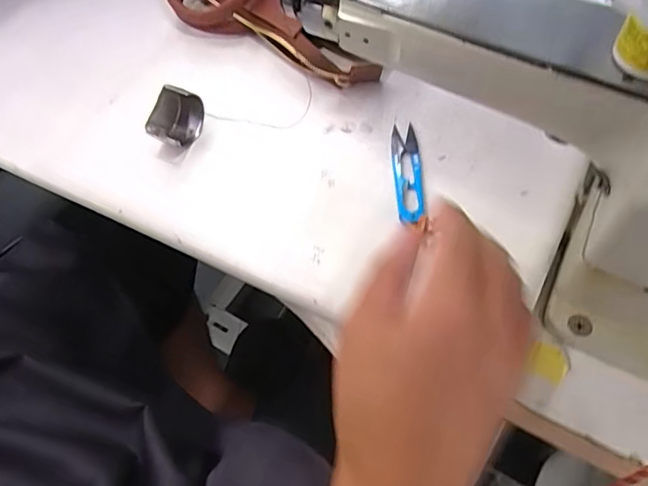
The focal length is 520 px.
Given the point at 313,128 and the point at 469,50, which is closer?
the point at 469,50

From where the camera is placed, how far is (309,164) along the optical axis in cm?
41.5

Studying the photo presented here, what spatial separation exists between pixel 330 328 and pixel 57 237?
37.6 centimetres

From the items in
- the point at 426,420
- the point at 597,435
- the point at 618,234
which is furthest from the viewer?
the point at 597,435

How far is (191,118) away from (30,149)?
0.147 meters

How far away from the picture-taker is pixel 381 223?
0.378 m

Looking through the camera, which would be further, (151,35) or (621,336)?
(151,35)

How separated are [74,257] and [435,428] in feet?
1.641

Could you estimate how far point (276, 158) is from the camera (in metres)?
0.427

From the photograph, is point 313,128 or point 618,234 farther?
point 313,128

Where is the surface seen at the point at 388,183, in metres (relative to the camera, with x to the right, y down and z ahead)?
(0.049, -0.045, 0.395)

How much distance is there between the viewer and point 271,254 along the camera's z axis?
37.3 centimetres

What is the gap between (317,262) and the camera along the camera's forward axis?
0.368m

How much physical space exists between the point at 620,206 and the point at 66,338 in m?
0.507

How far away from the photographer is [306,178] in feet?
1.351

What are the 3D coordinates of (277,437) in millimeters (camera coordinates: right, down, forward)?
(-38, 162, 433)

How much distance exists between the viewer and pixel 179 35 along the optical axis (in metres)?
0.511

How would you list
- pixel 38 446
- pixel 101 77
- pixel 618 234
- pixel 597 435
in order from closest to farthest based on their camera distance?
pixel 618 234 → pixel 597 435 → pixel 38 446 → pixel 101 77

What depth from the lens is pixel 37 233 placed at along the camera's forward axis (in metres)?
0.576

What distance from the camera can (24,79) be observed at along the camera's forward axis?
0.505 meters

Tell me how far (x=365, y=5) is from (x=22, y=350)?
42.0 cm

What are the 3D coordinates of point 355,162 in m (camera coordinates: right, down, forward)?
(0.025, -0.063, 0.412)

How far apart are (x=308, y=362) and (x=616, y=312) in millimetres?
768
